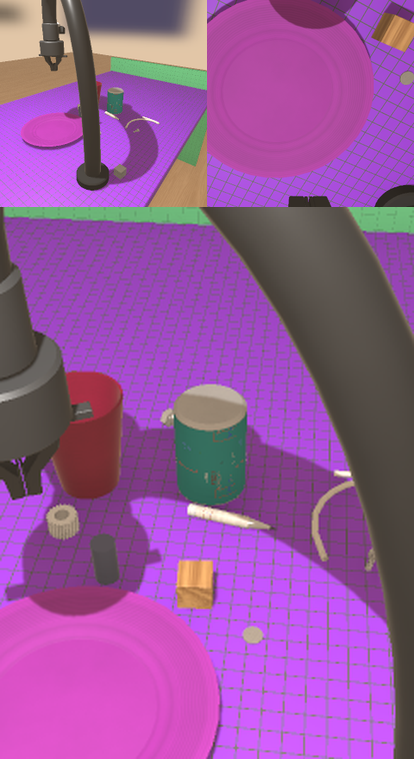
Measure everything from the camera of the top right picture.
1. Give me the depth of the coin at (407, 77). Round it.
Estimated at 38 centimeters.
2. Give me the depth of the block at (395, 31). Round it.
Estimated at 33 centimeters.
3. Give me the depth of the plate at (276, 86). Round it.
Estimated at 36 centimeters.
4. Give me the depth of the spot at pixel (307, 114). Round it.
Estimated at 38 centimeters.
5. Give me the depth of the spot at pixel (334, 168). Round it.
Estimated at 43 centimeters.
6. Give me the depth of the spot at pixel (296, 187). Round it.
Estimated at 43 centimeters.
